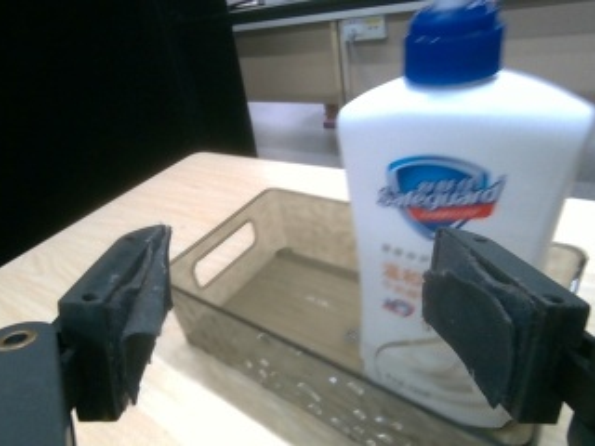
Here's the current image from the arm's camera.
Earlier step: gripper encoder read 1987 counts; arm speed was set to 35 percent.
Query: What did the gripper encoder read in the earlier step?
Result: 1987 counts
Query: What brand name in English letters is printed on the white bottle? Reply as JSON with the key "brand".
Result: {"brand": "Safeguard"}
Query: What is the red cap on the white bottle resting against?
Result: The cap is blue, not red.
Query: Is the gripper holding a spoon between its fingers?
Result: No, there's no spoon.
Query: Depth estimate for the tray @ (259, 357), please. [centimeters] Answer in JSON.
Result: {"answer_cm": 27.5}
